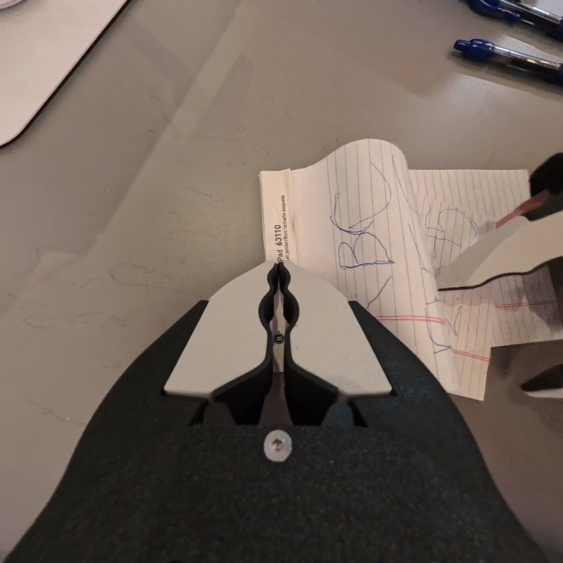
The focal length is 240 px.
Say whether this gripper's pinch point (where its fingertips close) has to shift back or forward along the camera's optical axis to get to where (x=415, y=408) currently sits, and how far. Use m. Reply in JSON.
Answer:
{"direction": "back", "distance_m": 0.084}

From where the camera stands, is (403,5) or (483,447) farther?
(403,5)

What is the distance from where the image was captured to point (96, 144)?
0.483 ft

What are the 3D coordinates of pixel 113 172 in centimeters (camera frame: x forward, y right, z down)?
(14.6, -10.4, -6.7)

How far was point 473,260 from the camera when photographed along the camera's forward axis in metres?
0.135

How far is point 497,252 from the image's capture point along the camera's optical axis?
12.6 cm

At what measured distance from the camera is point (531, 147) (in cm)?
18.9

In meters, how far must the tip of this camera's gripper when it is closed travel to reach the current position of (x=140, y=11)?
0.201

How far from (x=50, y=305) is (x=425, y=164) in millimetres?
259

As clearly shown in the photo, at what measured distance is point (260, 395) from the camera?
75 mm

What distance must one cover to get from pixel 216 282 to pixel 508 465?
220 mm

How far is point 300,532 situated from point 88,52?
257mm

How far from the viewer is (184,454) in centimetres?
4.7

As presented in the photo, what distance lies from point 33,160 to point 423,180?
253 millimetres

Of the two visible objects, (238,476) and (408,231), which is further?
(408,231)

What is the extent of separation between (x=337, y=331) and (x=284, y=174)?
11.8 centimetres

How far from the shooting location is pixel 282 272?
11.6cm

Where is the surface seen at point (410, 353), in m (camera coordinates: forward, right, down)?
(0.073, 0.040, 0.022)

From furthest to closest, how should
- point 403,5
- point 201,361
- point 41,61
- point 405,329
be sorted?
point 403,5, point 41,61, point 405,329, point 201,361

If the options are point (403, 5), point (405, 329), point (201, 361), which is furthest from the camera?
point (403, 5)

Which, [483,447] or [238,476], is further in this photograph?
[483,447]

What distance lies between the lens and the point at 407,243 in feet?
0.400

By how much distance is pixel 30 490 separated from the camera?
12.0 centimetres

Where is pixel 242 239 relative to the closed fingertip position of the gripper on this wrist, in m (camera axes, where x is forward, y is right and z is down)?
(0.007, -0.023, -0.017)

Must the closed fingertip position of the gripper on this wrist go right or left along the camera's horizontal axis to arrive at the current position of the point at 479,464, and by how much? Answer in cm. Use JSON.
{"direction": "right", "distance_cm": 4.3}

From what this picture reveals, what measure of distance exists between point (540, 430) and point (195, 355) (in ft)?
0.755

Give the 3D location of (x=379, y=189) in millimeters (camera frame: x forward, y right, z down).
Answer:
(130, 54, -50)
